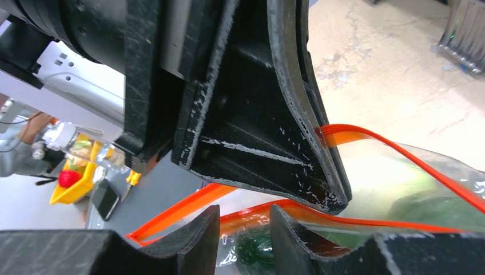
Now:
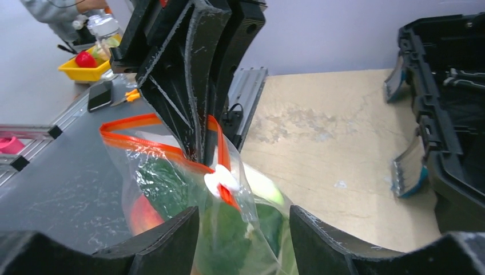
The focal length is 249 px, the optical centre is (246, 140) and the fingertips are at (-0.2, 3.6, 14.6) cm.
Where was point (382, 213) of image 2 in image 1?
[478, 100]
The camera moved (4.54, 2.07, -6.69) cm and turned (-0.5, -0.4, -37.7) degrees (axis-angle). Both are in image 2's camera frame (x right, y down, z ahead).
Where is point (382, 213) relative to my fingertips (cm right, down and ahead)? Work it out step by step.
Same point in image 1: (478, 100)
Lens distortion: small
Corrected for the turn = (478, 100) rotated by (0.5, 0.4, 37.7) degrees = (457, 249)
Disparity in x = 457 − 382 = 75 px
Pixels from centre = 457 − 246 = 211 px
Depth = (focal length × move right − pixels from centre × move ahead) ÷ disparity = (249 × 4.54 − 211 × (-6.69)) ÷ 75 = (1130.46 − (-1411.59)) ÷ 75 = 2542.05 ÷ 75 = 33.9 cm
Right of the camera = (x − centre x) × depth ÷ focal length = (382 − 246) × 33.9 ÷ 249 = 18.5 cm
Down from the camera = (y − centre y) × depth ÷ focal length = (213 − 140) × 33.9 ÷ 249 = 9.9 cm
Offset = (right, down, depth) − fingertips = (18.5, 9.9, 33.9) − (-0.2, 3.6, 14.6) = (18.7, 6.3, 19.3) cm
Is that point where the fingertips would close? no
